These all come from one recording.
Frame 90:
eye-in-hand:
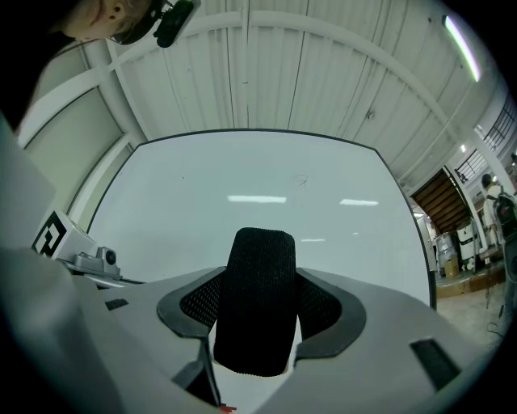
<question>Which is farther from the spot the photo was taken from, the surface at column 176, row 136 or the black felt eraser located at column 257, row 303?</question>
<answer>surface at column 176, row 136</answer>
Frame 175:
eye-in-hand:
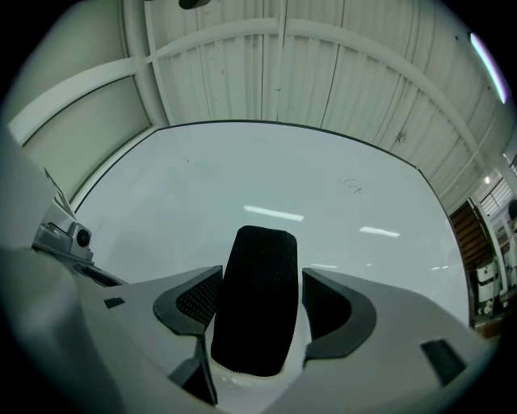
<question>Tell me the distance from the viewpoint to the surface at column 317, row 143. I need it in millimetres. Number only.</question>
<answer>273</answer>
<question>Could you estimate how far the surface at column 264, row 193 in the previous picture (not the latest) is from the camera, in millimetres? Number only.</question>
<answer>277</answer>
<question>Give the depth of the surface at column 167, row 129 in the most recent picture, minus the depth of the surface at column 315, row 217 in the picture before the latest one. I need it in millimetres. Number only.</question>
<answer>143</answer>
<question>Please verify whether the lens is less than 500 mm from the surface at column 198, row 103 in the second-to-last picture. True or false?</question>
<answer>False.</answer>
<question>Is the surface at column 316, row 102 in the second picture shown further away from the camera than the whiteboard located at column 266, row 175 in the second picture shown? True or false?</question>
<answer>True.</answer>
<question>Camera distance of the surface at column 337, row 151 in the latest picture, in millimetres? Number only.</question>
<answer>251</answer>
